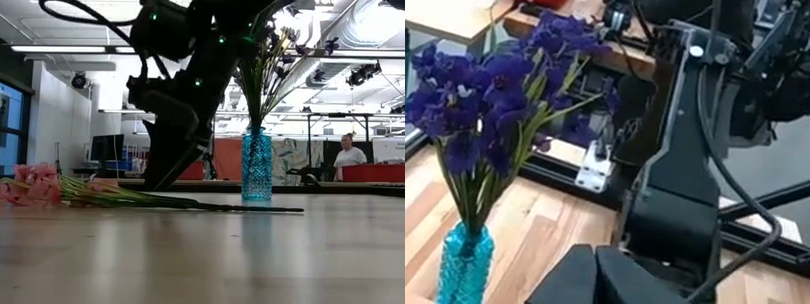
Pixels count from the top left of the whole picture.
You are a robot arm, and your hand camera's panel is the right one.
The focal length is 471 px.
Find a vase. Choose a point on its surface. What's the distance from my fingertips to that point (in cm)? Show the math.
Where the fingertips would meet: at (598, 269), depth ≈ 11.0 cm
Vase: at (461, 278), depth ≈ 51.1 cm
Ahead = object depth - fingertip depth = 51.1 - 11.0 = 40.1 cm
Right of the fingertips ≈ -11.2 cm
Down from the fingertips ≈ 8.0 cm
Distance = √(ahead² + right² + down²) = √(40.1² + (-11.2)² + 8.0²) = 42.4 cm
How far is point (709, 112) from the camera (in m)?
0.411
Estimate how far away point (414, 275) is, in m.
0.602
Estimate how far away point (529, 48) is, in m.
0.349
